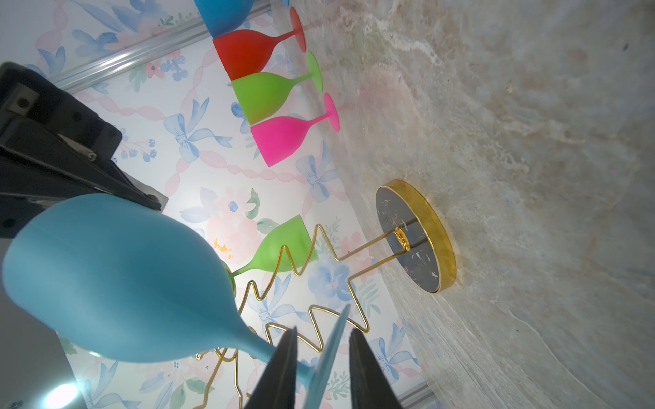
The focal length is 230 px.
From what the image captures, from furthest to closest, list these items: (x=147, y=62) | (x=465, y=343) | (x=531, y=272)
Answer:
(x=147, y=62) → (x=465, y=343) → (x=531, y=272)

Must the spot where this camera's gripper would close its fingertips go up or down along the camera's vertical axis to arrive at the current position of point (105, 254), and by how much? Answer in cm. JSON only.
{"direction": "up", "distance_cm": 3.1}

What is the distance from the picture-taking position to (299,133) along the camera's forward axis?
46.1 centimetres

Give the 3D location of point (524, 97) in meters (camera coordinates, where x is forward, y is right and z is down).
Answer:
(0.125, 0.110, -0.057)

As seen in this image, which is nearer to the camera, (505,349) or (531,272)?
(531,272)

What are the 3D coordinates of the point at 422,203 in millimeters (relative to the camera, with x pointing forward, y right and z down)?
(265, 115, -7)

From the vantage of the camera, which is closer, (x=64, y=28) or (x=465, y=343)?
(x=465, y=343)

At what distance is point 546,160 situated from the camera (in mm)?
127

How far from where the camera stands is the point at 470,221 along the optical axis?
0.677ft

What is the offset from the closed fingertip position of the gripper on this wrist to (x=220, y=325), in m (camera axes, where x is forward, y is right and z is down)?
(0.026, -0.053, 0.006)

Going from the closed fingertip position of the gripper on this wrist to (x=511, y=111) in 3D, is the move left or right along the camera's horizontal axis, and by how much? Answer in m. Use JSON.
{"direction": "right", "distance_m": 0.112}

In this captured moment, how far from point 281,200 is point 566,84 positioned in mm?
645

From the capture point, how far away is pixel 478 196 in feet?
0.61

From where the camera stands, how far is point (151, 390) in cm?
67.8

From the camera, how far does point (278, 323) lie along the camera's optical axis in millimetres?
695

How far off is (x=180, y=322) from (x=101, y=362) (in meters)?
0.88

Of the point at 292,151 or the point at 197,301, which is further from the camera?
the point at 292,151

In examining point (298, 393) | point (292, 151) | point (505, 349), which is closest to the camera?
point (505, 349)

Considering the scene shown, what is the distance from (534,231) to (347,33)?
0.28m

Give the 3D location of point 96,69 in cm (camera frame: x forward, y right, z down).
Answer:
(64.5, -63.4, -37.2)

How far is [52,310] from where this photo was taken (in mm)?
110

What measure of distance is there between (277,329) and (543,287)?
2.215 feet

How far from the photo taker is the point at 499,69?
0.13 metres

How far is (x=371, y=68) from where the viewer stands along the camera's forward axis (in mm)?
262

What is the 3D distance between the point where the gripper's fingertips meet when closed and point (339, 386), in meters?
0.76

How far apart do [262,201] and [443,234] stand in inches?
21.74

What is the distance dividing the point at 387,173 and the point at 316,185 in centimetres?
38.5
